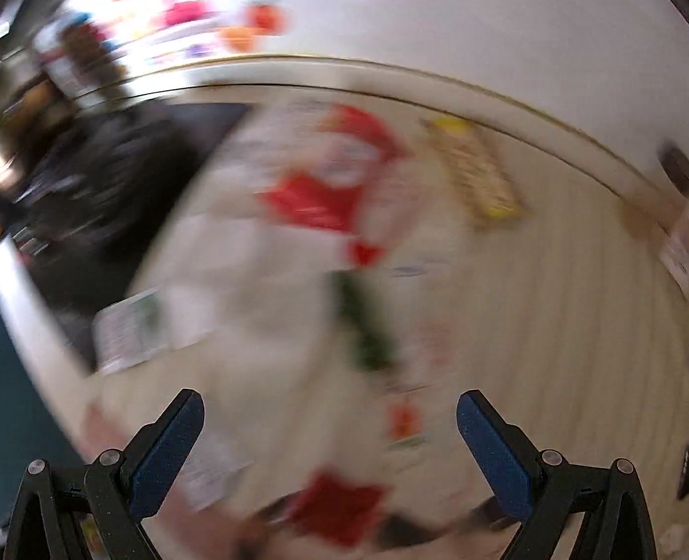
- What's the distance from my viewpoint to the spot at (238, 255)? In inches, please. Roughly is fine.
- 11 inches.
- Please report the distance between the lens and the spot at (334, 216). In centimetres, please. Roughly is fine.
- 27 centimetres.
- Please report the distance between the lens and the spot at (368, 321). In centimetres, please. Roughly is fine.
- 24 centimetres.
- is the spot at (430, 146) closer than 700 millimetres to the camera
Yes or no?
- Yes.
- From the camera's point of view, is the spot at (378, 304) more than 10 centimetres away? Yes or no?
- Yes.
